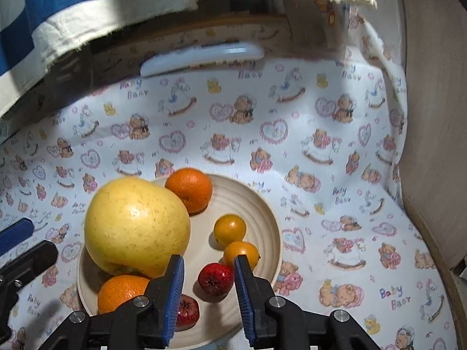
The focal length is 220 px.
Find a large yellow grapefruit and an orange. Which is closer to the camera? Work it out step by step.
Large yellow grapefruit: pixel (136, 222), depth ≈ 12.9 cm
Orange: pixel (192, 186), depth ≈ 21.0 cm
Compare the depths: 12.9 < 21.0
Closer to the camera: large yellow grapefruit
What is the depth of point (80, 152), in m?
0.274
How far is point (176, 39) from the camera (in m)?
0.270
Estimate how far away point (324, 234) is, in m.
0.213
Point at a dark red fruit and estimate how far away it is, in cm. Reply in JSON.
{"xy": [215, 279], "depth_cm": 14.8}
